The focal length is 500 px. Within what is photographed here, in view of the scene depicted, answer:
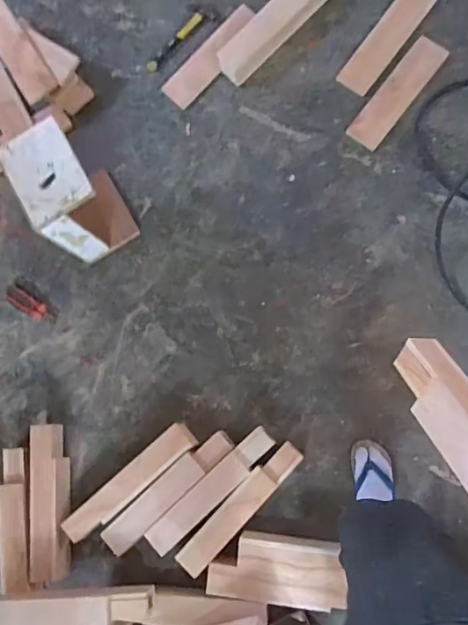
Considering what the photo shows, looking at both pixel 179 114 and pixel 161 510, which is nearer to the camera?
pixel 161 510

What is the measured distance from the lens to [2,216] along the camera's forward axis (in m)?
1.718

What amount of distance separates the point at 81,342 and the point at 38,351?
0.467ft

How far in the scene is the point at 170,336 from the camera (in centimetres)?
155.2

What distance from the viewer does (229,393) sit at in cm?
149.5

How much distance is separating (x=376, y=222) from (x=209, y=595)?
1.150 meters

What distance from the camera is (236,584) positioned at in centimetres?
131.0

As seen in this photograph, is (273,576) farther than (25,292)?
No

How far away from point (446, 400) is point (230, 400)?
810 millimetres

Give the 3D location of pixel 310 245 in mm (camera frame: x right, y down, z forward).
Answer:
(235, -198, 1524)

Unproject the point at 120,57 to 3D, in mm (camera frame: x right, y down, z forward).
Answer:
(-362, -823, 1760)

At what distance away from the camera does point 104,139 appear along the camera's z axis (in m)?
1.693

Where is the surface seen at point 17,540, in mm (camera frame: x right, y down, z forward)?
(-619, 658, 1438)

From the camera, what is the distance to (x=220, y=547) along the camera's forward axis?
1.340 m

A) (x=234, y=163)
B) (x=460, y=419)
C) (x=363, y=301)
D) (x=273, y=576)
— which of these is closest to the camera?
(x=460, y=419)

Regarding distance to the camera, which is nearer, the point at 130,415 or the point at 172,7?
the point at 130,415

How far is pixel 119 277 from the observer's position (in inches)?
63.60

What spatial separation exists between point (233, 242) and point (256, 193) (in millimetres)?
166

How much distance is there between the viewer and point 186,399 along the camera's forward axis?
4.942ft

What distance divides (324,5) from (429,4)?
0.321 m

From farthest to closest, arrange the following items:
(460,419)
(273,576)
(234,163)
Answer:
(234,163)
(273,576)
(460,419)

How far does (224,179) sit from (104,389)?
75.1 centimetres

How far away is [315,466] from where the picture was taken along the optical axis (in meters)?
1.374
